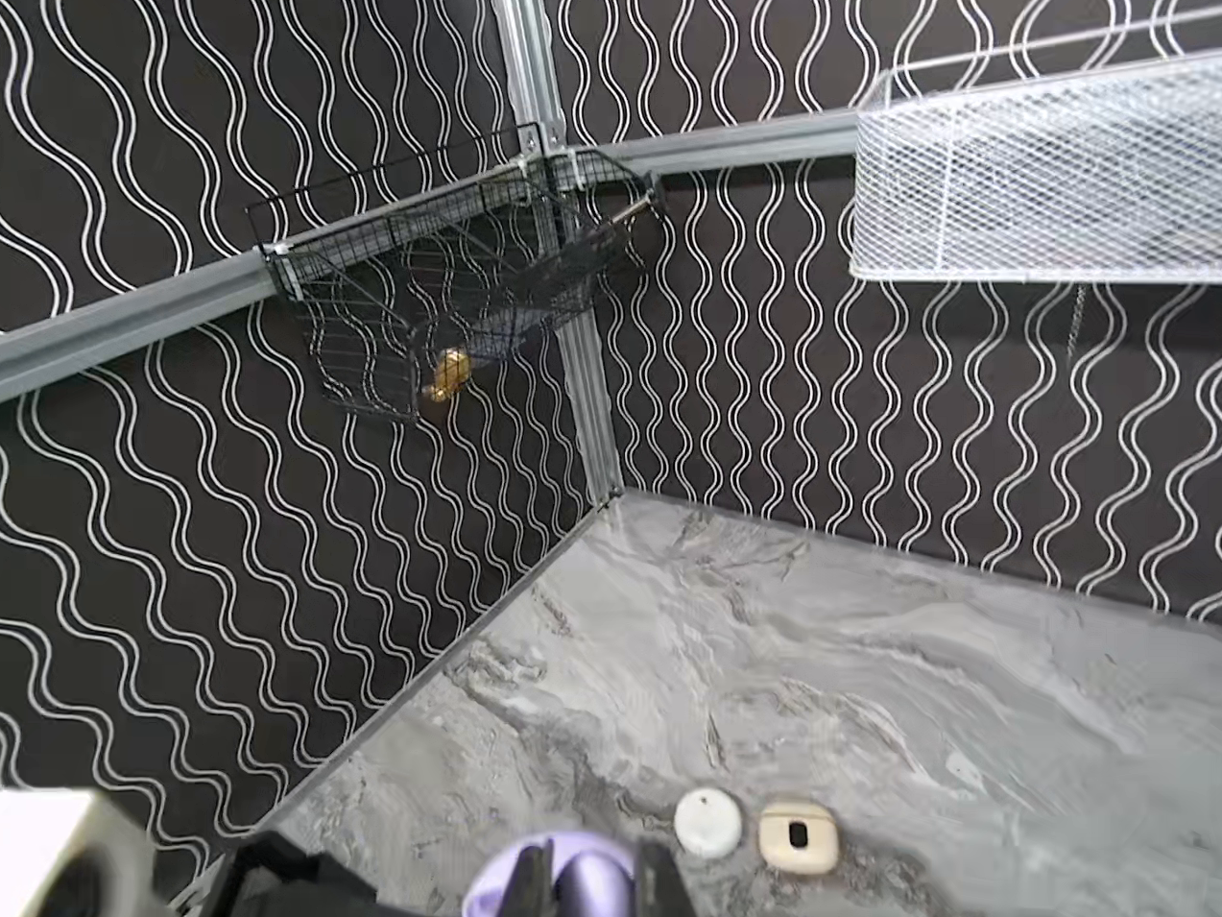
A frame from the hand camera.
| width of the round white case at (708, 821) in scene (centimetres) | 5.2 |
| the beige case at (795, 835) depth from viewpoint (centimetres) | 45.6 |
